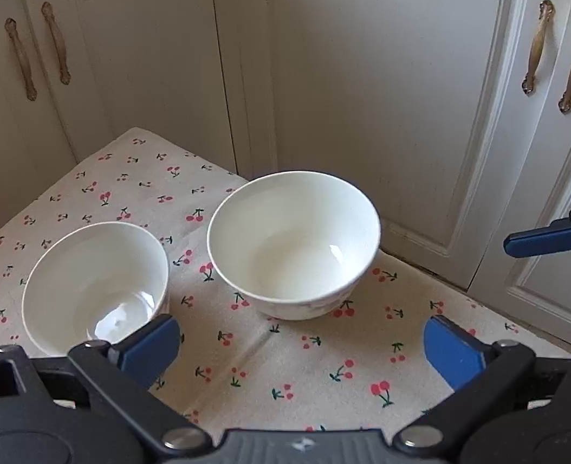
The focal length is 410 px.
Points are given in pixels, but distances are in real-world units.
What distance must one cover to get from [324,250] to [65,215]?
0.252 metres

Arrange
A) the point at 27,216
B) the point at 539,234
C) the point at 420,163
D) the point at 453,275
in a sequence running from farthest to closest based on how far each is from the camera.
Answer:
the point at 453,275
the point at 420,163
the point at 27,216
the point at 539,234

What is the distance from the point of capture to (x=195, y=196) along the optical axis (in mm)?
363

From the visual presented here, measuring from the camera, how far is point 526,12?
0.398 metres

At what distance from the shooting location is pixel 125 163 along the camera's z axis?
400 mm

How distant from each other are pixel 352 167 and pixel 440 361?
0.699 metres

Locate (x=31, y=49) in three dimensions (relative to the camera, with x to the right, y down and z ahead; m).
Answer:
(-0.389, -0.273, 0.477)

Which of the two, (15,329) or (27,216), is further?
(27,216)

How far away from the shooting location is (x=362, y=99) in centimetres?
67.7

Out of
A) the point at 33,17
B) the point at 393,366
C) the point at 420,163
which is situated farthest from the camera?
the point at 420,163

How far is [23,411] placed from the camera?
58 millimetres

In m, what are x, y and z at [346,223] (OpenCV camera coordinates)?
(0.043, -0.006, 0.282)

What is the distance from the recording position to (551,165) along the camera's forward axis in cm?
50.1

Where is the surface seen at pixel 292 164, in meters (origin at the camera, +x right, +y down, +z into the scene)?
(0.016, -0.153, 0.910)

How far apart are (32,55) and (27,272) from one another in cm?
38.2

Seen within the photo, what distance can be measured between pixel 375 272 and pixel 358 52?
46.2cm

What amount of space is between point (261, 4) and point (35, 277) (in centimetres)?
63.2

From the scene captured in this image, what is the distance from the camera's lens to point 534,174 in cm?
53.1

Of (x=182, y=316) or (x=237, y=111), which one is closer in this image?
(x=182, y=316)

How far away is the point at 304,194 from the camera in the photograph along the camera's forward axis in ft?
0.965

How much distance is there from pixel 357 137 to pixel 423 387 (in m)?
0.582

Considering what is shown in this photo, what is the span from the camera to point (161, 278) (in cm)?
26.4

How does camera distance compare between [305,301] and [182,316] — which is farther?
[182,316]
